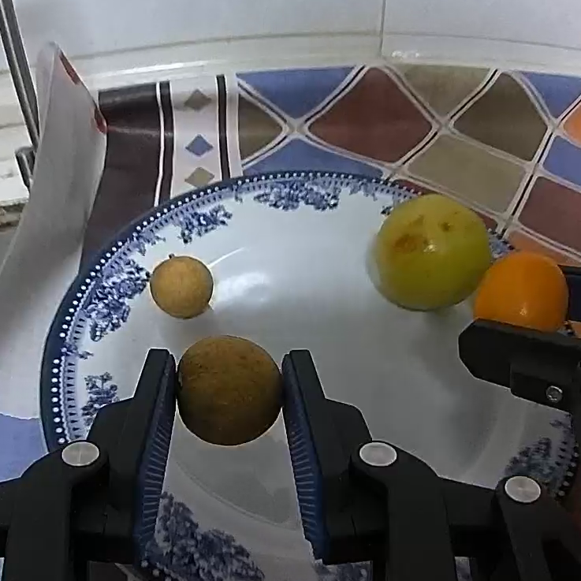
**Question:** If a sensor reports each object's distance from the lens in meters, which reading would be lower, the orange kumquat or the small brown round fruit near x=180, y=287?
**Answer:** The orange kumquat.

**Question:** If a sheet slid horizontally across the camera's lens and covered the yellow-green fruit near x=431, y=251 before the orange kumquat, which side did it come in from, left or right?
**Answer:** Left.

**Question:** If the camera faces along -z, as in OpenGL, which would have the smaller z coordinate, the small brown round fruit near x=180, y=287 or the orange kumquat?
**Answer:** The small brown round fruit.

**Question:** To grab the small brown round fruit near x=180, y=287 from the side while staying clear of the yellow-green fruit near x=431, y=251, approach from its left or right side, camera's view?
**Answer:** Left.

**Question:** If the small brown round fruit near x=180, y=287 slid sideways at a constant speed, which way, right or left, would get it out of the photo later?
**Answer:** Right.

